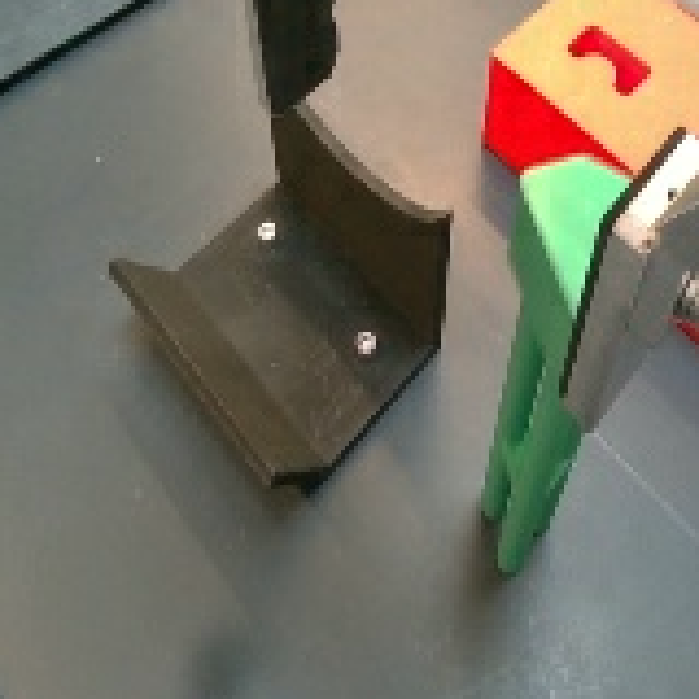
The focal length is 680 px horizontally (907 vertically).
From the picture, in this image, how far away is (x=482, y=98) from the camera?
419 millimetres

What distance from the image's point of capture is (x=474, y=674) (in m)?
0.27

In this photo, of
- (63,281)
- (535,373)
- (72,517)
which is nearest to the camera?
(535,373)

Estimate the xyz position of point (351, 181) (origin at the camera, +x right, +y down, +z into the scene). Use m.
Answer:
(0.001, -0.059, 0.320)

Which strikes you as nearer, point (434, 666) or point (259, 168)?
point (434, 666)

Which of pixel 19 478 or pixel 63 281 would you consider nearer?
pixel 19 478

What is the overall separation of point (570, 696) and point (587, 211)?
162 millimetres

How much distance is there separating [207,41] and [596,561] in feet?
1.11

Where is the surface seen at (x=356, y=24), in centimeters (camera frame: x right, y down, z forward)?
(0.5, -16.4, 45.4)

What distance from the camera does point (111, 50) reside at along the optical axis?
0.45 m

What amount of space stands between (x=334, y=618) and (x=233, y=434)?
71 mm

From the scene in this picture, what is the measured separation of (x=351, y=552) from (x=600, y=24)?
0.26 m

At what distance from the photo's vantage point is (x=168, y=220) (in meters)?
0.39

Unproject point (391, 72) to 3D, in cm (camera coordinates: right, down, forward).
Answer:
(2.7, -13.3, 43.3)

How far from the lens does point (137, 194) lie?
394 millimetres

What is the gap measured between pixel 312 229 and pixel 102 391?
12.2 cm

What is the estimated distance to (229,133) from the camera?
413 millimetres

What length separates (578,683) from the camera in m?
0.27

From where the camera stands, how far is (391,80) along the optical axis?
42.8 cm

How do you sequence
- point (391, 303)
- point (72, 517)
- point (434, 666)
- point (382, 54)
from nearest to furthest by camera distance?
point (434, 666) < point (72, 517) < point (391, 303) < point (382, 54)

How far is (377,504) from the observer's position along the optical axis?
30.7 cm

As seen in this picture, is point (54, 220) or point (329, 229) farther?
point (54, 220)

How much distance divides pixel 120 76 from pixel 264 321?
184 mm
